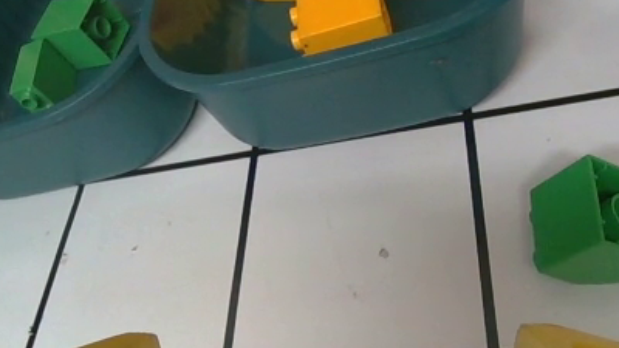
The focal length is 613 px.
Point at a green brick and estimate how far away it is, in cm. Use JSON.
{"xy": [601, 220], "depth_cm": 18.3}
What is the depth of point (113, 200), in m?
0.304
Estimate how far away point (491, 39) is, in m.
0.222
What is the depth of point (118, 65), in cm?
25.3
